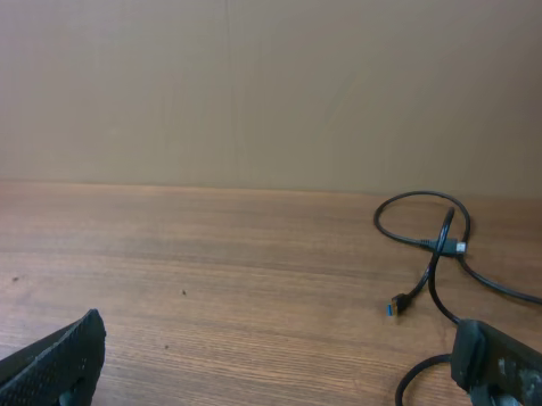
1. For this image, is the camera closer to the point at 341,289 or not, when compared with the point at 461,233?
(1) Yes
(2) No
(1) Yes
2. How far does the point at 426,189 sit from the point at 466,309?
(1) 17.0 cm
(2) 28.1 cm
(2) 28.1 cm
3. quick check: the point at 9,367 or the point at 466,309 closer to cam?
(1) the point at 9,367
(2) the point at 466,309
(1) the point at 9,367
